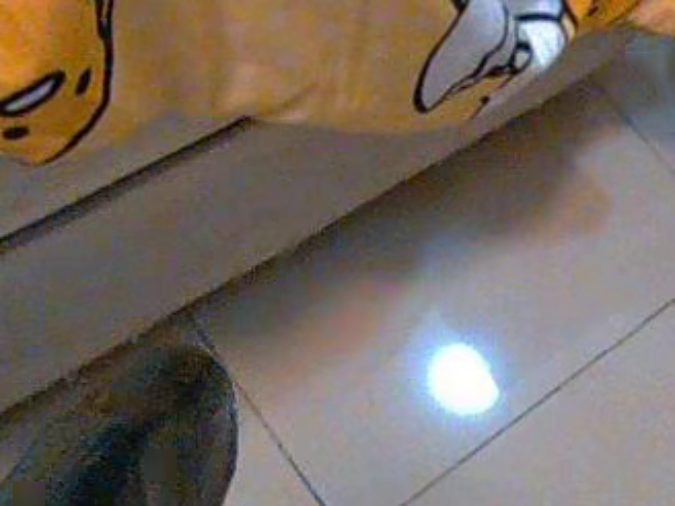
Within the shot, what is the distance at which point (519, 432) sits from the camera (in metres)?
0.78

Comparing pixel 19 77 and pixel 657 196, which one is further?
pixel 657 196

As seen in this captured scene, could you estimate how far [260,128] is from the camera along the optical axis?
536 millimetres

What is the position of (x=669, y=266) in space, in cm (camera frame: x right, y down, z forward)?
(35.8, 1.4, 86.3)

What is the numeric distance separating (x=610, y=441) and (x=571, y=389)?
0.206 ft

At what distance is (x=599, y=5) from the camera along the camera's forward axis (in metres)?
0.65

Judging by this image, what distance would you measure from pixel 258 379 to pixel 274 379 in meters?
0.01

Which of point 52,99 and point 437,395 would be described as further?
point 437,395

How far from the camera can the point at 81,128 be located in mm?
398

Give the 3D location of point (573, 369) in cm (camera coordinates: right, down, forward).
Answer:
(23.5, 11.6, 80.7)

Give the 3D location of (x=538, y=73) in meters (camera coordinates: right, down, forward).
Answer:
(0.139, -0.124, 0.572)

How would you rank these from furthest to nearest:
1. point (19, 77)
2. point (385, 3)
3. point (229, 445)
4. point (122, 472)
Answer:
point (385, 3) > point (19, 77) > point (229, 445) > point (122, 472)

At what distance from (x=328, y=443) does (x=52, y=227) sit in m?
0.34

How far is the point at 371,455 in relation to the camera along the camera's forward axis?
75.2 centimetres

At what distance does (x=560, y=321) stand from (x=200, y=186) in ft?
1.40

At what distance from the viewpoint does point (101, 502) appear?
0.07 meters

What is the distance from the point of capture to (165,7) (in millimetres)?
371

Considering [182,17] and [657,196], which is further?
[657,196]

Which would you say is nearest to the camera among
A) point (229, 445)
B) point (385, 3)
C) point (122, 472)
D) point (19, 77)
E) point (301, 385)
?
point (122, 472)

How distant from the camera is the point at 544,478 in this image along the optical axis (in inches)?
29.99

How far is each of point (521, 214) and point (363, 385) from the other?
0.824 ft

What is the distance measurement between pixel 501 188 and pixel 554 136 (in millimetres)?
94

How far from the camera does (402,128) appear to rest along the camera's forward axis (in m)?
0.53
